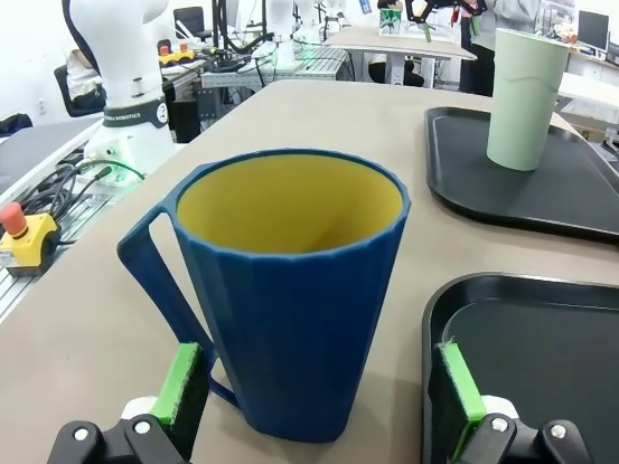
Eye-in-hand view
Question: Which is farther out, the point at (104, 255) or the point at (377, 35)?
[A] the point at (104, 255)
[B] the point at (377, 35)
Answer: B

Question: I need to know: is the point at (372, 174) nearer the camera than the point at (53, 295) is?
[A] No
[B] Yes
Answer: B

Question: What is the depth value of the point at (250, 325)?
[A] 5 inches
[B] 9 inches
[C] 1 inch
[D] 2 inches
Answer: A

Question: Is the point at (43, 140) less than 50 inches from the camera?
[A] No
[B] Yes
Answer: B

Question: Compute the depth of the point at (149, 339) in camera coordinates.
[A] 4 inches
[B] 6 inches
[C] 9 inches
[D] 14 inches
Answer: C

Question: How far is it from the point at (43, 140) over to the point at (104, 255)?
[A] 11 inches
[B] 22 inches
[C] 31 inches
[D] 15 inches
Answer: C

